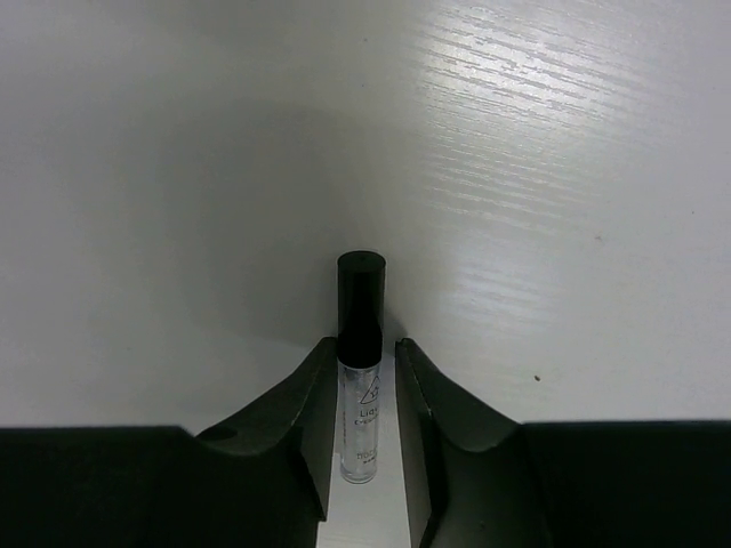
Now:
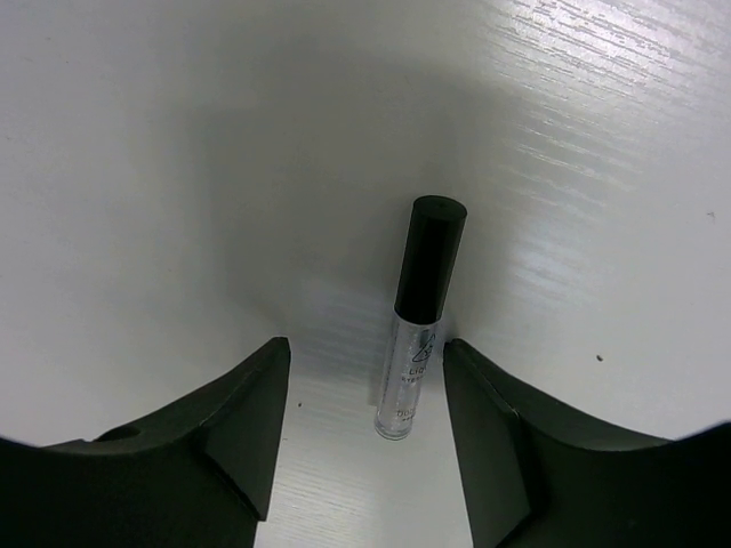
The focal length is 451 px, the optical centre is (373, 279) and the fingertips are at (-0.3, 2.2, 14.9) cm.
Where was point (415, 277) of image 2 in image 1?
[350, 326]
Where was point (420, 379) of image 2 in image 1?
[375, 418]
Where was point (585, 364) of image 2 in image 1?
[526, 384]
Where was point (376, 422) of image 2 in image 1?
[342, 470]
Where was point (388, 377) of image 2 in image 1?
[345, 422]
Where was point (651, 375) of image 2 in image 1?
[586, 388]
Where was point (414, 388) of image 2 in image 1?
[370, 428]
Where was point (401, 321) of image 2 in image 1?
[346, 368]
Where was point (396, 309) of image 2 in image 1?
[340, 359]
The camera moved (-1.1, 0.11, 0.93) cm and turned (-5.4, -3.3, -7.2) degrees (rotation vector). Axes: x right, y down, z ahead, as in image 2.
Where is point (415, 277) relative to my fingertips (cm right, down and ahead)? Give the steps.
Match in image 1: (350, 326)
Lens distortion: small
Corrected for the turn = (350, 326) rotated by (5.4, 3.3, 7.2) degrees = (373, 282)
Disparity in x = 373 - 415 = -42 px
Pixels from centre = 373 - 373 = 0 px
Depth = (focal length * move right - pixels from centre * move ahead) / disparity = (451 * (-1.1) - 0 * 0.93) / (-42) = (-496.1 - 0) / (-42) = -496.1 / (-42) = 11.8 cm
Right of the camera = (x - centre x) * depth / focal length = (415 - 373) * 11.8 / 451 = 1.1 cm
Down from the camera = (y - centre y) * depth / focal length = (277 - 279) * 11.8 / 451 = -0.1 cm
From the fingertips = (right, down, depth) - fingertips = (1.1, -0.1, 11.8) - (-0.3, 2.2, 14.9) = (1.4, -2.3, -3.1) cm
If I closed now, would that point be between the fingertips? no
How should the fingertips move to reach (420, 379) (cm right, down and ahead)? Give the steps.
Match in image 1: (375, 418)
Lens distortion: small
Corrected for the turn = (375, 418) rotated by (5.4, 3.3, 7.2) degrees = (386, 374)
Disparity in x = 386 - 420 = -34 px
Pixels from centre = 386 - 373 = 13 px
Depth = (focal length * move right - pixels from centre * move ahead) / disparity = (451 * (-1.1) - 13 * 0.93) / (-34) = (-496.1 - 12.09) / (-34) = -508.19 / (-34) = 14.9 cm
Right of the camera = (x - centre x) * depth / focal length = (420 - 373) * 14.9 / 451 = 1.6 cm
Down from the camera = (y - centre y) * depth / focal length = (379 - 279) * 14.9 / 451 = 3.3 cm
From the fingertips = (right, down, depth) - fingertips = (1.6, 3.3, 14.9) - (-0.3, 2.2, 14.9) = (1.9, 1.1, 0.0) cm
If I closed now, would that point be between the fingertips? yes
